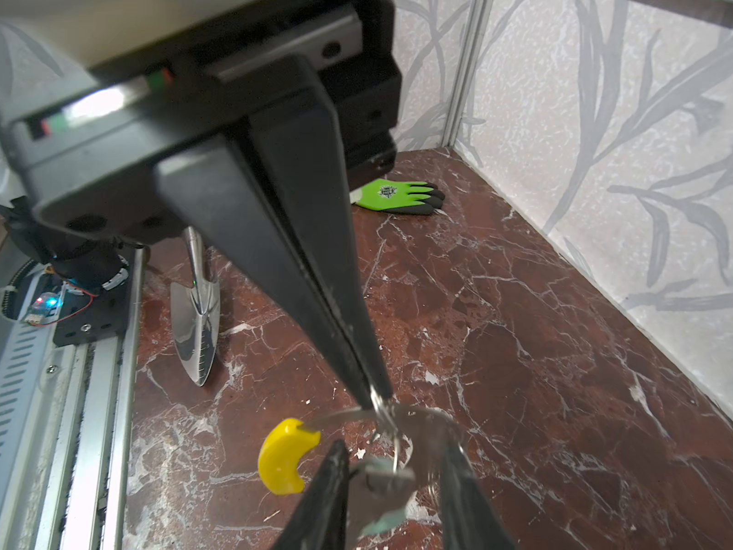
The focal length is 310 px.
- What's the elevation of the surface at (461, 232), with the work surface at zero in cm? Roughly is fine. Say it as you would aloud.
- zero centimetres
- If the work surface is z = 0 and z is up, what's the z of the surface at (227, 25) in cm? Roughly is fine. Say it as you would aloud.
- thirty-six centimetres
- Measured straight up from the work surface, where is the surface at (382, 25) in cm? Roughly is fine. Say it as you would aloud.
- thirty-six centimetres
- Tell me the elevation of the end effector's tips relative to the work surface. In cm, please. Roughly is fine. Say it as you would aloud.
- twenty-seven centimetres
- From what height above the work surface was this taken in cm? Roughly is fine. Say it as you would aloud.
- thirty-eight centimetres
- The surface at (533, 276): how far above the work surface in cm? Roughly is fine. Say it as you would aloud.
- zero centimetres
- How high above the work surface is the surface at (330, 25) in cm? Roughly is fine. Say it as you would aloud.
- thirty-six centimetres
